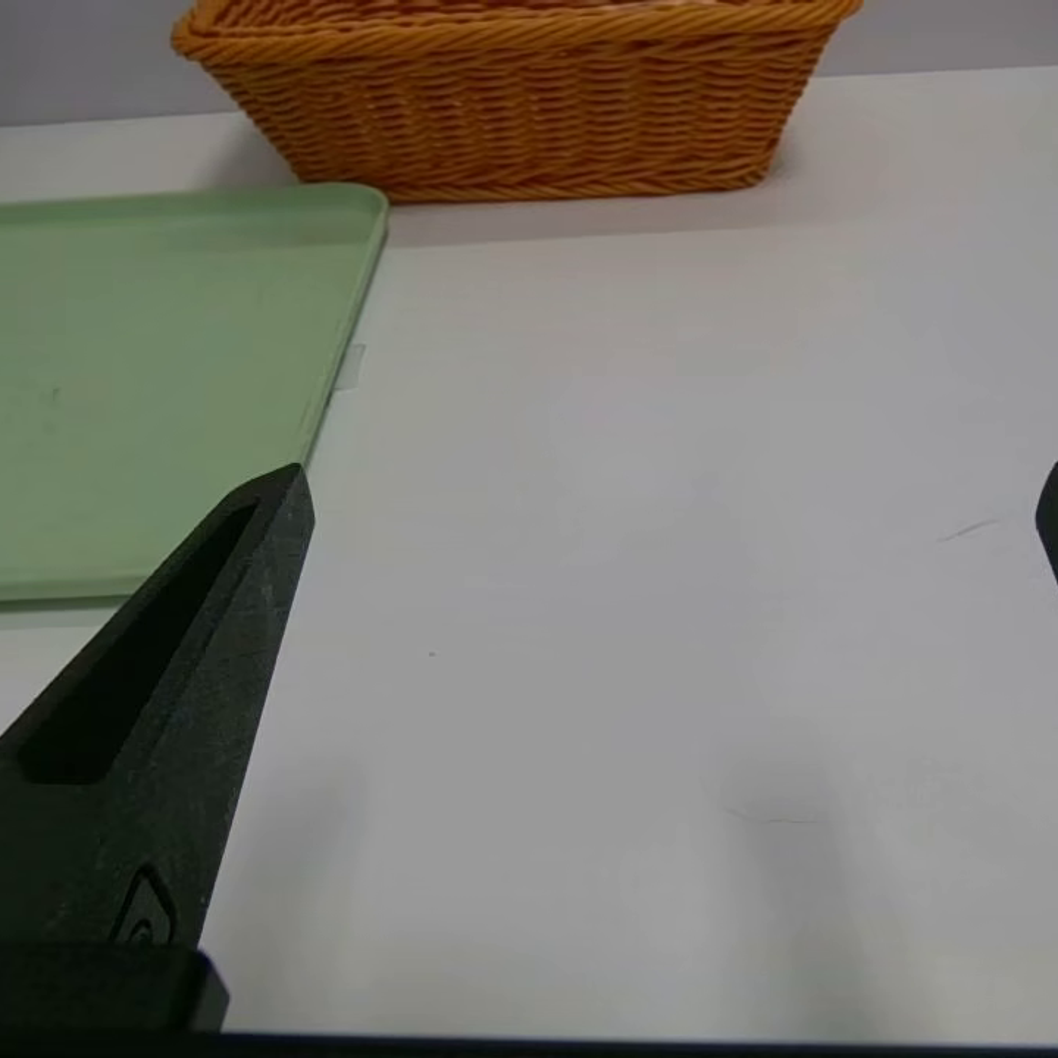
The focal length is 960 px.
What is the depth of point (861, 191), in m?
0.443
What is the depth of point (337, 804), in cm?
21.5
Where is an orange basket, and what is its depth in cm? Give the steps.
Position in the image: (447, 100)
Edge pixels: (237, 100), (795, 100)
Apparent span = 795 - 237 = 558 px
Real span ≈ 24.2 cm
Distance = focal length * real span / apparent span = 960 * 24.2 / 558 = 41.6 cm
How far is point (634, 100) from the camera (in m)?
0.411
